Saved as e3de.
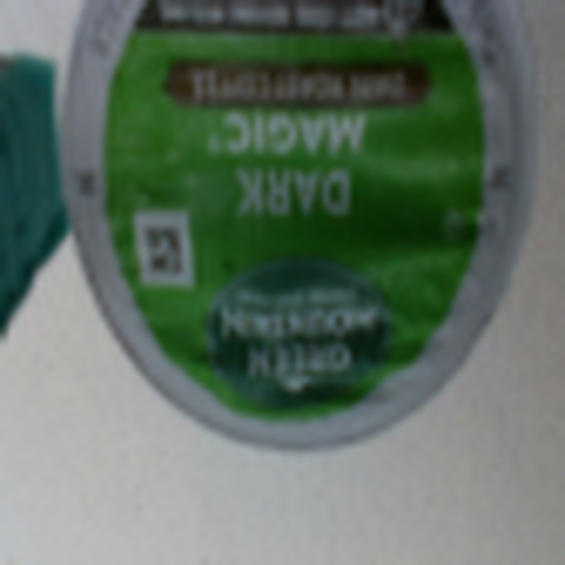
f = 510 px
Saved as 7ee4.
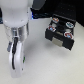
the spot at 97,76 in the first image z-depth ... 8.6 cm.
